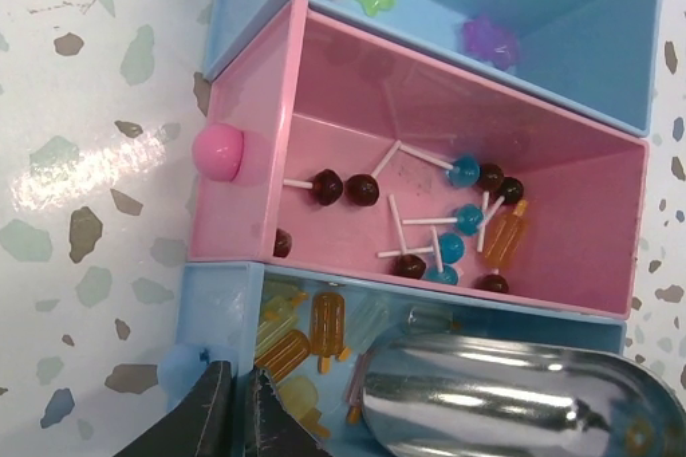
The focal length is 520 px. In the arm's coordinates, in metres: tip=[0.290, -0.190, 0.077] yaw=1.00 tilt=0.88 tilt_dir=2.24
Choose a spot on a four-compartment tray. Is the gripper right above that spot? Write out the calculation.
Four-compartment tray: at (583, 19)
Where the gripper would land: (191, 349)
Offset right in the image: about 0.179 m
Offset up in the image: about 0.149 m
Image right, in the arm's axes = (cos(yaw), sin(yaw)) = (cos(1.00), sin(1.00)) = (0.540, 0.841)
Image up, in the arm's axes = (-sin(yaw), cos(yaw)) = (-0.841, 0.540)
Move = offset right * image right + offset up * image up = 0.179 * (0.540, 0.841) + 0.149 * (-0.841, 0.540) = (-0.029, 0.231) m
New position = tip + move = (0.290, -0.190) + (-0.029, 0.231) = (0.261, 0.041) m
Distance to move = sqrt((-0.029)^2 + 0.231^2) = 0.233 m
Lined up (within 0.02 m)? 0.233 >= 0.02, so no
